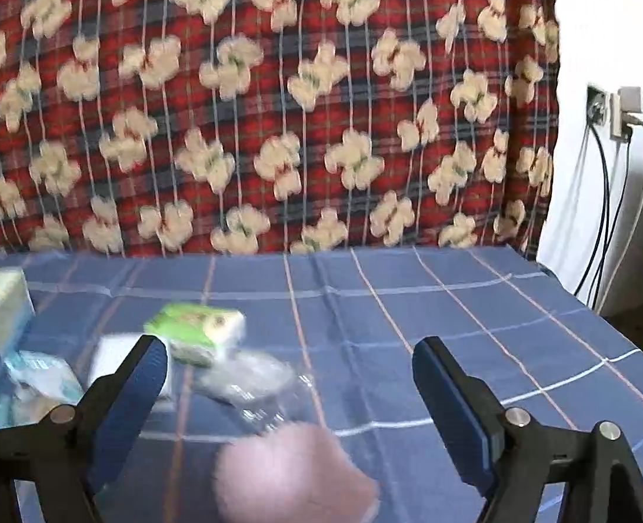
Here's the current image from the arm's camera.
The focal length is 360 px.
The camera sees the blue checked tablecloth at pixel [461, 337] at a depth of 31.4 cm.
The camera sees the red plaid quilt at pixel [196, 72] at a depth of 35.5 cm.
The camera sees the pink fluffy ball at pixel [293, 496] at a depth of 13.8 cm.
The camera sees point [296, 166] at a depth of 43.8 cm.
